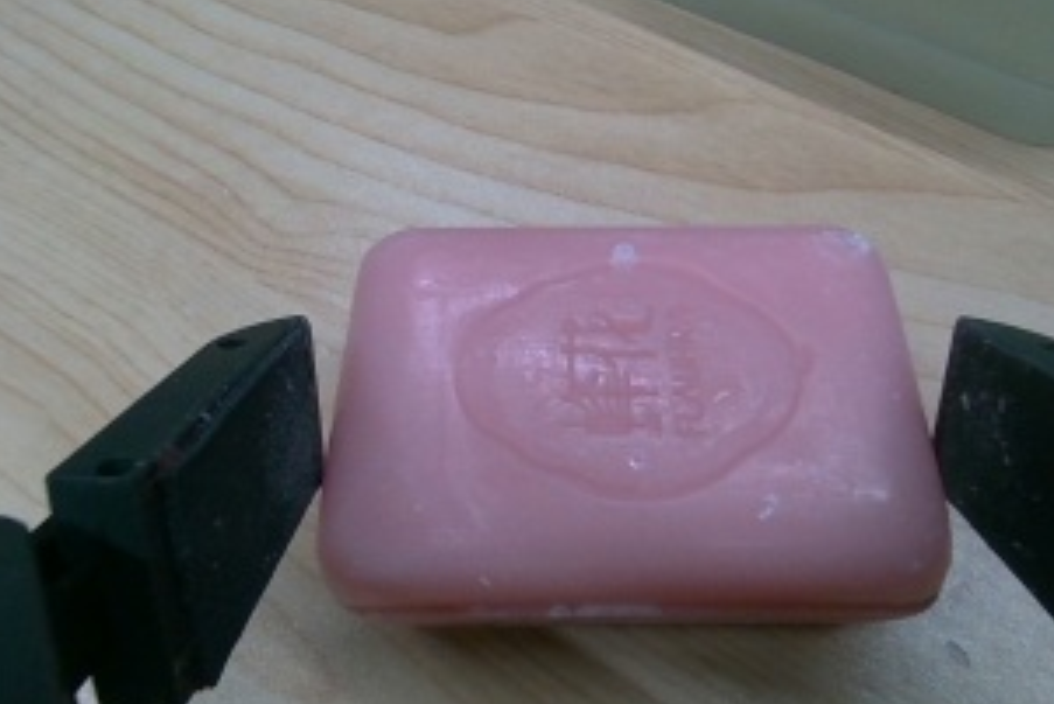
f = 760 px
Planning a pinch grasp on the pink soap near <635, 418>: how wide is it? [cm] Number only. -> 7
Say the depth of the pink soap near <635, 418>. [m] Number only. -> 0.08
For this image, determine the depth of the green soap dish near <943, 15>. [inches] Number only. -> 6
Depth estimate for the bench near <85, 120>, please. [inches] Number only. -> 6
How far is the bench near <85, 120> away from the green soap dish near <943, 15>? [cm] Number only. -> 17
